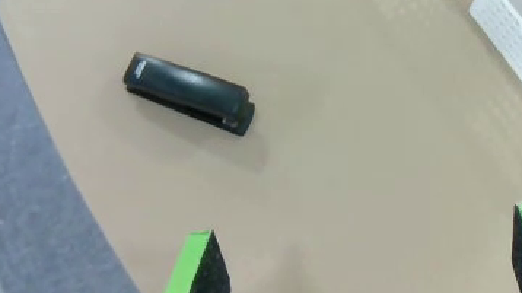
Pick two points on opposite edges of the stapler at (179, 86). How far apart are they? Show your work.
Physical span ≈ 11.9 cm
Edges: (129, 67), (252, 115)
Span in pixels = sqrt((252 - 129)^2 + (115 - 67)^2) = 132 px
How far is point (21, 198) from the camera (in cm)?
123.8
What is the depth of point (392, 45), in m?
0.537
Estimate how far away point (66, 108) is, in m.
0.462
